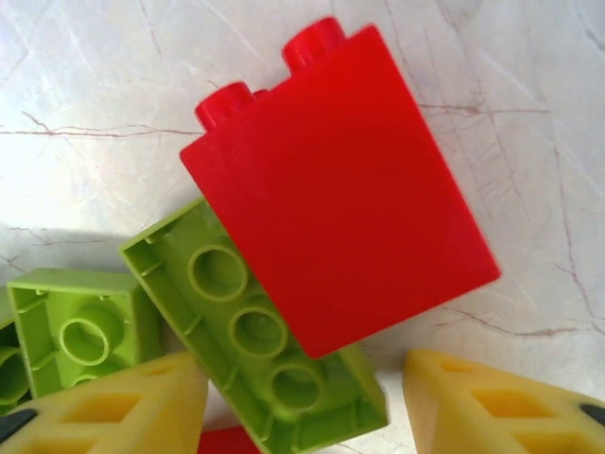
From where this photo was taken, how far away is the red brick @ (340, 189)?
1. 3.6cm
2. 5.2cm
2
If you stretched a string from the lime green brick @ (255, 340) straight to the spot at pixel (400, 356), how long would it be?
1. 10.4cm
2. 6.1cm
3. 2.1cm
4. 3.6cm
4
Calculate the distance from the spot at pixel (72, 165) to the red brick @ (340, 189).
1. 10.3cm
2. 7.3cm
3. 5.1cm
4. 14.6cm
2
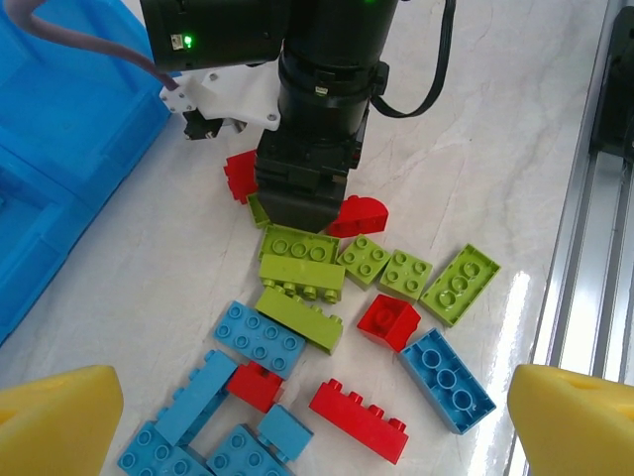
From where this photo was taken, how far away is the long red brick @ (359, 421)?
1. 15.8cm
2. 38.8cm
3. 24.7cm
3
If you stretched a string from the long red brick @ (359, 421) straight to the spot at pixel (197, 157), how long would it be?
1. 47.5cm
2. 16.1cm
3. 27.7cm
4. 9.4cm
3
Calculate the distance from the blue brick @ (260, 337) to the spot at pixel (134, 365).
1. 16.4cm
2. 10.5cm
2
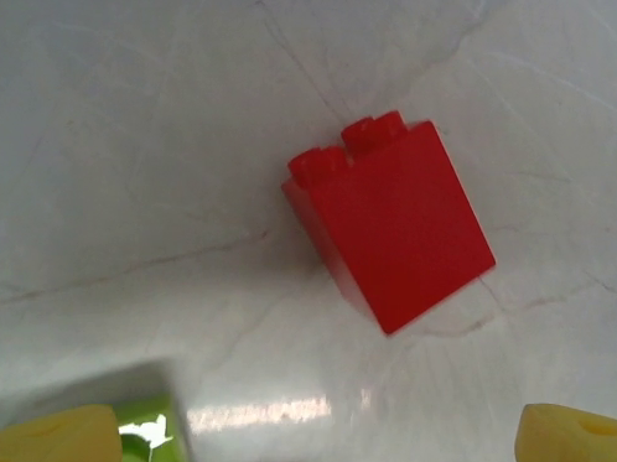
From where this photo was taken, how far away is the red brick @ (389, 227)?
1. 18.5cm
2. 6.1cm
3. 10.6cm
3
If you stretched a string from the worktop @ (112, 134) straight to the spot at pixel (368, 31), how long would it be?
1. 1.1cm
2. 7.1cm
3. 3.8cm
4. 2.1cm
2
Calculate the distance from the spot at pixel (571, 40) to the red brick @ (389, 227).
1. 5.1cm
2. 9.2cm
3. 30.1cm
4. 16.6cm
2
